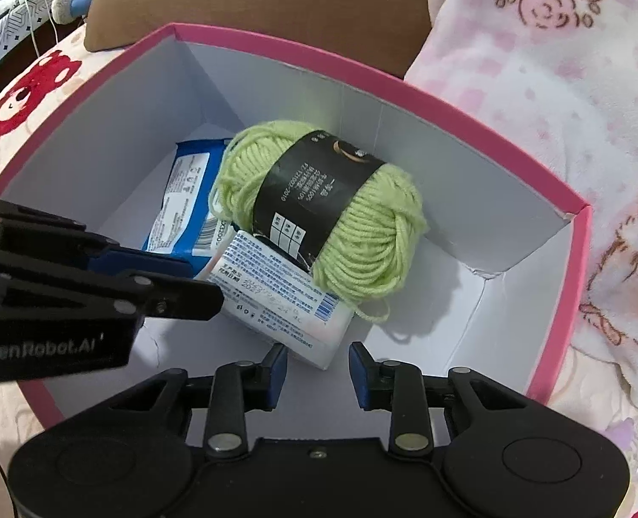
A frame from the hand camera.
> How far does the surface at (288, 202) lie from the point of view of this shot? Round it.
approximately 6 inches
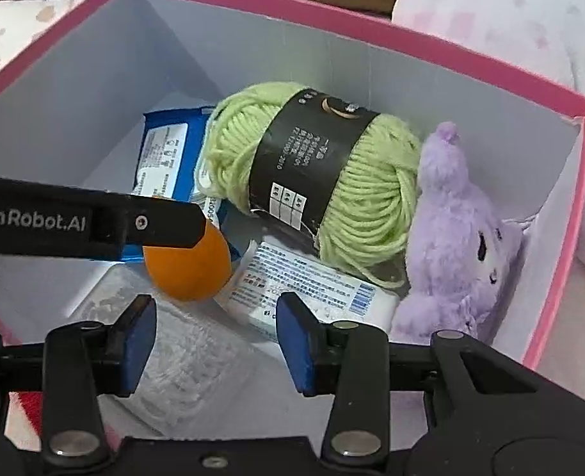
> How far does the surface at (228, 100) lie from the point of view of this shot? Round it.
approximately 9 inches
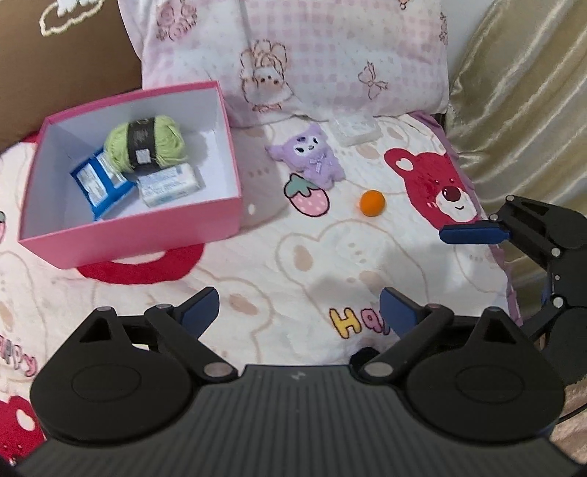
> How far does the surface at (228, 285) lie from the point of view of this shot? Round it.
approximately 13 inches
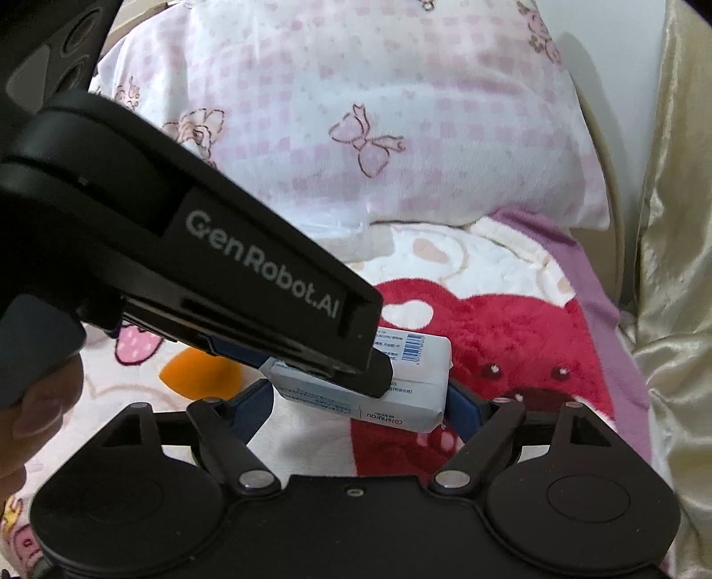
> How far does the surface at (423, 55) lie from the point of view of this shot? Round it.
approximately 10 inches
